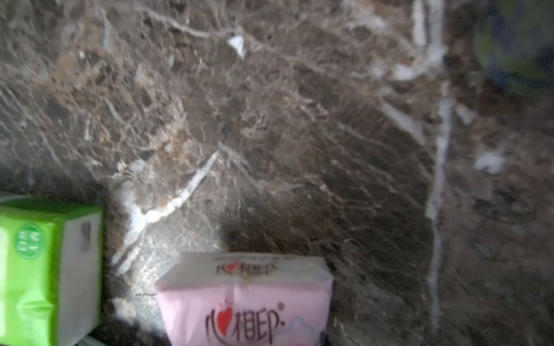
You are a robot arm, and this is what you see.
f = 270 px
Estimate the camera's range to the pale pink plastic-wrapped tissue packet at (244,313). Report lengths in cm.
Approx. 6.5 cm.
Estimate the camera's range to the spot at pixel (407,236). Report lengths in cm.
Approx. 10.5 cm.
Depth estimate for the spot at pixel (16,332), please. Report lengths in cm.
Approx. 8.6 cm.
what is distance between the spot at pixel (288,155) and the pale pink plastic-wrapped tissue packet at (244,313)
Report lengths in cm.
Approx. 5.8 cm.
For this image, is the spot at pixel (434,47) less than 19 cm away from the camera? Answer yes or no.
Yes.
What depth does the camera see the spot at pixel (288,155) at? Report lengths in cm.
Approx. 10.6 cm.
